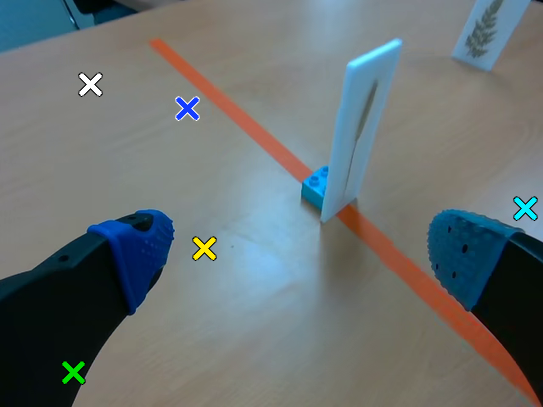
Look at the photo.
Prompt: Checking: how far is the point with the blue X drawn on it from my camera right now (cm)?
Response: 38.4

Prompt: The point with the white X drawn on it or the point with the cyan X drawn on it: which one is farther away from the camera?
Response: point with the white X drawn on it

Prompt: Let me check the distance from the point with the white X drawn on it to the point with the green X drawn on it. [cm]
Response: 42.7

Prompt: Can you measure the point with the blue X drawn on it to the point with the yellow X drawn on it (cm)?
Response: 18.9

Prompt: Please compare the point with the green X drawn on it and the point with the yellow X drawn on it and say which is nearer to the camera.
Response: point with the green X drawn on it

